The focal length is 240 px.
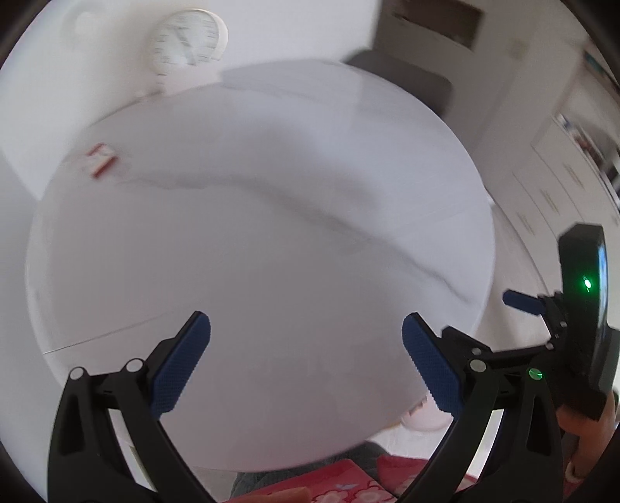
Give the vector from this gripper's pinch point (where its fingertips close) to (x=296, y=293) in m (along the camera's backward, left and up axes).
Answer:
(-0.188, 0.013, -0.022)

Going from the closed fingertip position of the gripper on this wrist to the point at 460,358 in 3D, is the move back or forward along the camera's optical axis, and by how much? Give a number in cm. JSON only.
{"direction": "back", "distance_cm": 5.8}

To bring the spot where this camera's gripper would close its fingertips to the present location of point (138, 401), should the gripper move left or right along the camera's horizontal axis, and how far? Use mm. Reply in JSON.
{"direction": "left", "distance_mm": 52}

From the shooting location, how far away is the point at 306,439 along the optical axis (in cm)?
22.9

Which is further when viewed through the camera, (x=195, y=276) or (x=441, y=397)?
(x=195, y=276)

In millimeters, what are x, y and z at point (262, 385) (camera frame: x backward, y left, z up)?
(-260, 54, -165)

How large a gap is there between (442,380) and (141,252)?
1.367 feet

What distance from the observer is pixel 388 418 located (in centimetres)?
24.5

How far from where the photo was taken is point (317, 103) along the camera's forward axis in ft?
1.821

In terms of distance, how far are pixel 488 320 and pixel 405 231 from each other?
1209mm

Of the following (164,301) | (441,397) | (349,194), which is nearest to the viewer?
(441,397)

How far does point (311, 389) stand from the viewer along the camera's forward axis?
262 mm

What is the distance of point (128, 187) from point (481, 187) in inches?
32.11

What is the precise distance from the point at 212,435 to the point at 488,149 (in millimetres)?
2204

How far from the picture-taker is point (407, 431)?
0.801 meters

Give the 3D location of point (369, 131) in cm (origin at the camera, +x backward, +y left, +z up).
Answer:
(-50.8, -15.2, 28.8)

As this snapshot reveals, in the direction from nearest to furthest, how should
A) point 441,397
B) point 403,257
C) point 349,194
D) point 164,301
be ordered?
point 441,397 → point 164,301 → point 403,257 → point 349,194

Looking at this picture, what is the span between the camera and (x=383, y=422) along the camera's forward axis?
9.53 inches

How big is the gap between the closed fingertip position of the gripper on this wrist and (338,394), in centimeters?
19.8

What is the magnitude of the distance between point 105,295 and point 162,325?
5.28 inches

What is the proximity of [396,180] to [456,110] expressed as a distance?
1.852 meters

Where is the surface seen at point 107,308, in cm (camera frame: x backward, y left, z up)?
(-27.7, 31.9, -9.1)

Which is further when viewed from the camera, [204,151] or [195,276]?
[204,151]

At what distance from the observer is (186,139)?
46.0 cm

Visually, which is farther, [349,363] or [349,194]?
[349,194]

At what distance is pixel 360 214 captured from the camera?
0.387 meters

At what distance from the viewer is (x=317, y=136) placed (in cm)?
47.9
